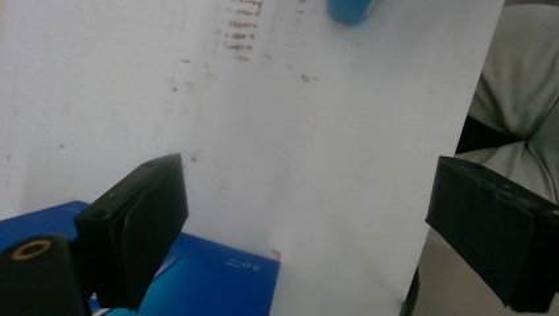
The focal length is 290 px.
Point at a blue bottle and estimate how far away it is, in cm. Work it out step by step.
Location: (344, 15)
Endpoints: (328, 12), (369, 12)
Size in the image = 369 - 328 = 41 px
Physical size ≈ 3.8 cm
Depth = focal length · physical size / size in the image = 290 · 3.8 / 41 = 26.9 cm
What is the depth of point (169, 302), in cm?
21.4
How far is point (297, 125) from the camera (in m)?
0.29
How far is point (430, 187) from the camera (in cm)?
28.6
